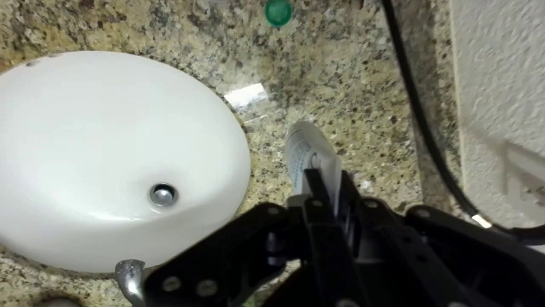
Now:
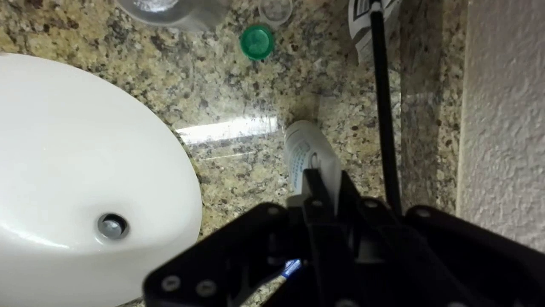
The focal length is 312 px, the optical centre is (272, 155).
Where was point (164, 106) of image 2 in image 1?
[207, 73]
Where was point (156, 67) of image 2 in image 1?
[195, 41]
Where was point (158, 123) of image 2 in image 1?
[201, 92]
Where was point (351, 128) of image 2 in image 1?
[362, 63]
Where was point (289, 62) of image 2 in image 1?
[304, 16]
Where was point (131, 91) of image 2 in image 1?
[178, 65]
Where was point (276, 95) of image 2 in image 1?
[297, 47]
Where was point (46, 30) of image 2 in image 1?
[100, 26]
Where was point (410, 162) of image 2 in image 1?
[414, 81]
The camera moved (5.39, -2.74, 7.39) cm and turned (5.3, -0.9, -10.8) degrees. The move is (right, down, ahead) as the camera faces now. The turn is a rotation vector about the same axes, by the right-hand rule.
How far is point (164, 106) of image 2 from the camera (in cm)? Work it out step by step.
Same point in image 1: (207, 73)
Lens distortion: small
With the camera's turn undone = (207, 73) rotated by (-5.3, 0.9, 10.8) degrees = (227, 93)
Parallax in x = 227 - 164 = 63 px
Pixels from centre = 227 - 272 = -45 px
Depth = (focal length · move right - pixels from centre · move ahead) / parallax = (312 · 5.39 - (-45) · 7.39) / 63 = (1681.68 - (-332.55)) / 63 = 2014.23 / 63 = 32.0 cm
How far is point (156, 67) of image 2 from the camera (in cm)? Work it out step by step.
Same point in image 1: (195, 41)
Lens distortion: small
With the camera's turn undone = (195, 41) rotated by (-5.3, 0.9, 10.8) degrees = (222, 61)
Parallax in x = 222 - 156 = 66 px
Pixels from centre = 222 - 272 = -50 px
Depth = (focal length · move right - pixels from centre · move ahead) / parallax = (312 · 5.39 - (-50) · 7.39) / 66 = (1681.68 - (-369.5)) / 66 = 2051.18 / 66 = 31.1 cm
